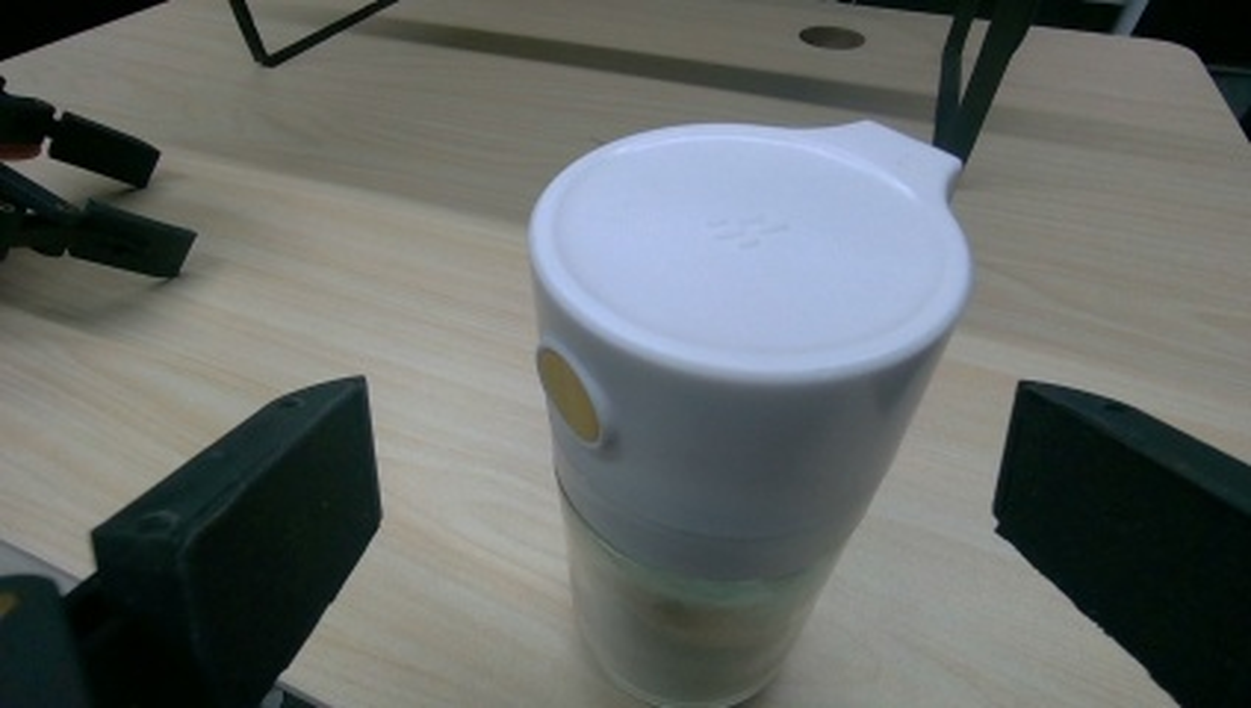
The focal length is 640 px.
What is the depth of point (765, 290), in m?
0.087
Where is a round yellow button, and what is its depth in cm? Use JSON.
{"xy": [570, 393], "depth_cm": 9.3}
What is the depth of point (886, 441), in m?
0.096
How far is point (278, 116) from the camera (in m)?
0.432
